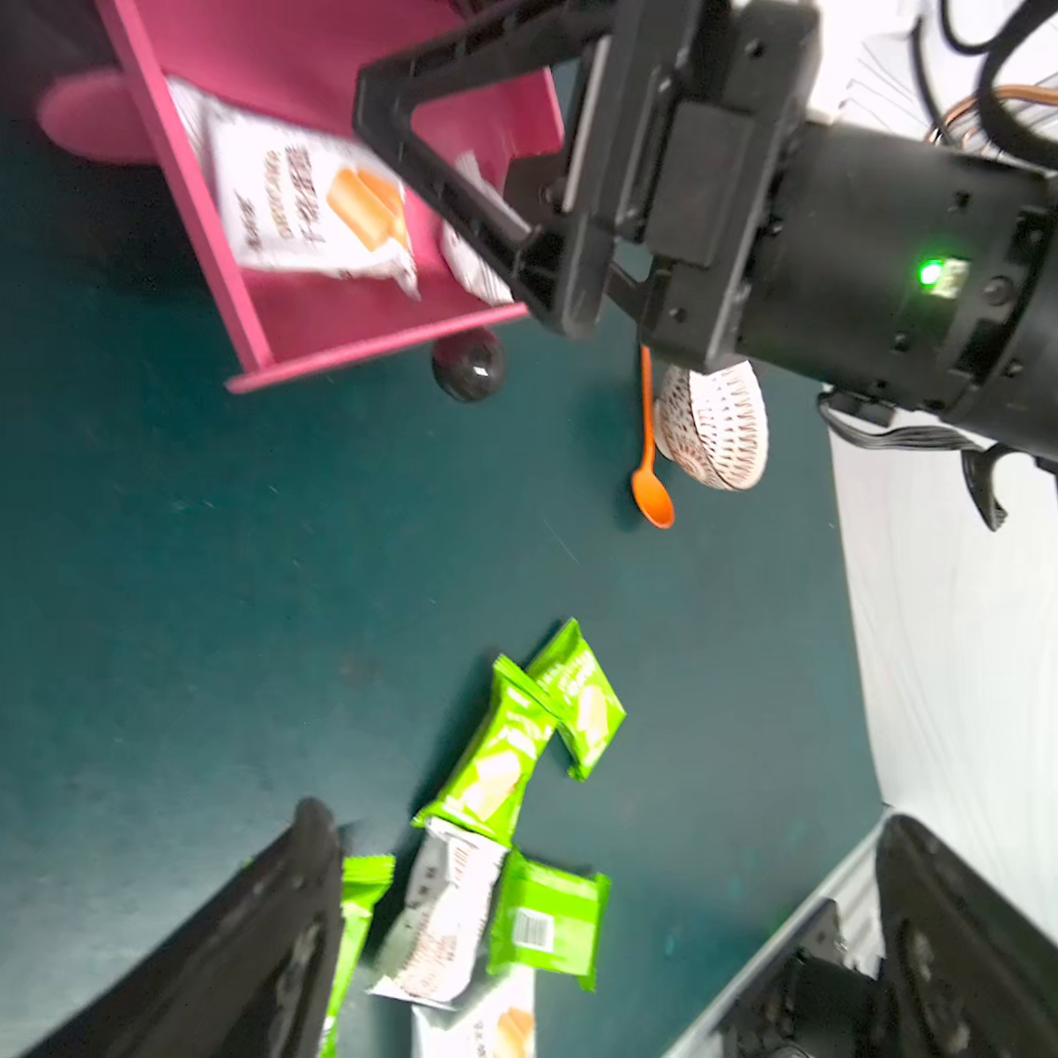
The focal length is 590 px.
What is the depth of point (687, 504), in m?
0.477
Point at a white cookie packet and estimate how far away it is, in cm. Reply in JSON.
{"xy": [307, 196], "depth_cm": 20.5}
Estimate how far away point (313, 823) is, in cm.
9.0
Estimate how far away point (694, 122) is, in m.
0.110
